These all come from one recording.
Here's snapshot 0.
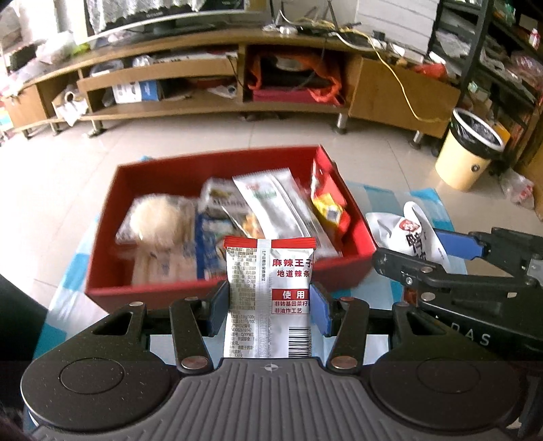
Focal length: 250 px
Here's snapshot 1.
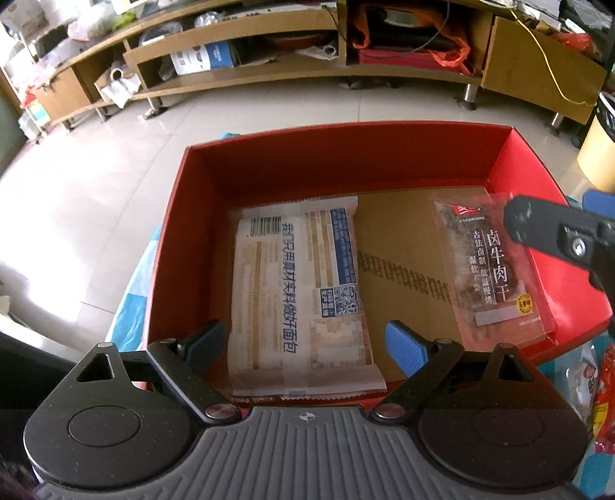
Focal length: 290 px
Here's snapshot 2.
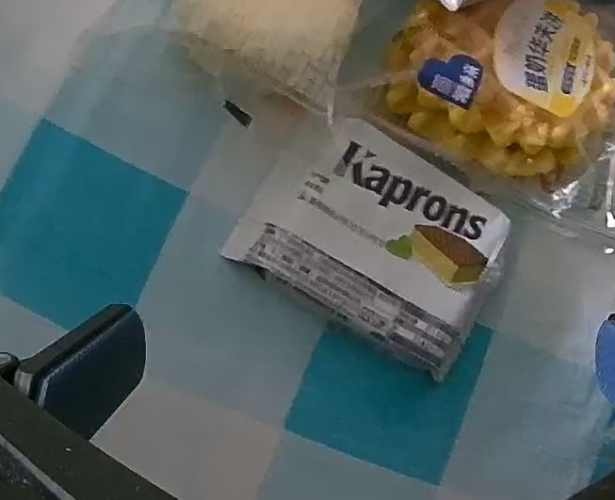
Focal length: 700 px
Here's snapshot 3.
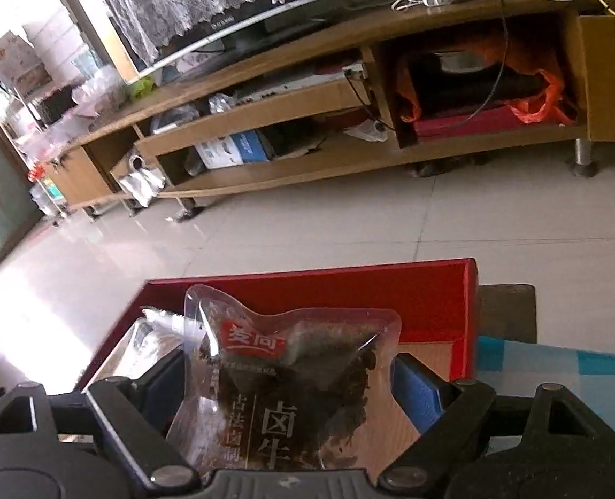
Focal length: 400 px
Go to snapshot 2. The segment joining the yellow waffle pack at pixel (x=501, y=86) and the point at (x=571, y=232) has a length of 70 mm.
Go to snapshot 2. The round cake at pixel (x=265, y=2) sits 193 mm from the camera.
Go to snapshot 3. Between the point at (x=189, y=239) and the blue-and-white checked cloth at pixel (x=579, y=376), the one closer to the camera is the blue-and-white checked cloth at pixel (x=579, y=376).
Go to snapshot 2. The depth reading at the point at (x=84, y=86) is 220 mm.
